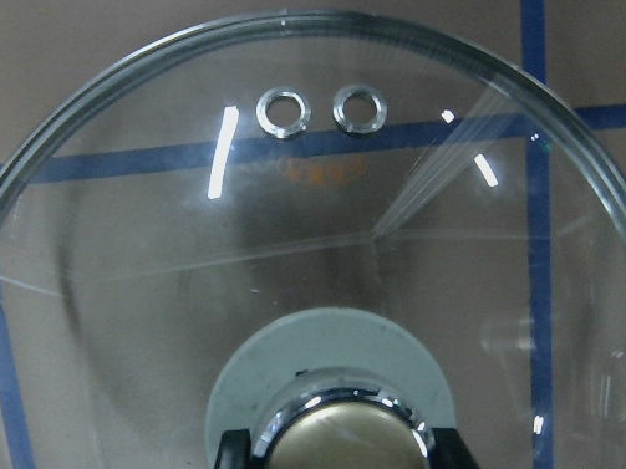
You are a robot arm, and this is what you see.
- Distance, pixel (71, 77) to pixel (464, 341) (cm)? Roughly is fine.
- Around 20 centimeters, point to point.
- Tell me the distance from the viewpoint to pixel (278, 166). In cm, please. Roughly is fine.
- Roughly 24 centimeters.
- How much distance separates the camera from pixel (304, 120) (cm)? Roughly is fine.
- Looks like 24 centimeters.
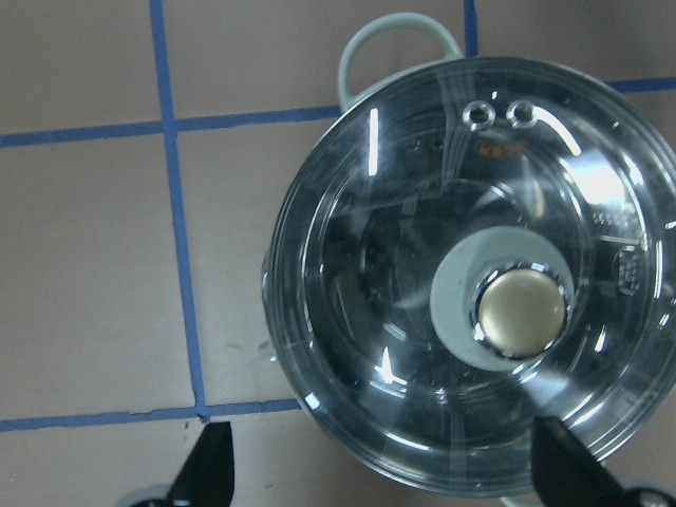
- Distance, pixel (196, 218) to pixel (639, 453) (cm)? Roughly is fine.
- Around 42 centimeters, point to point.
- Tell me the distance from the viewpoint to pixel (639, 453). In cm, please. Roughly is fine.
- Roughly 41 centimeters.
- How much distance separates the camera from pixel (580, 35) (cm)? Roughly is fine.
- Looks like 37 centimeters.
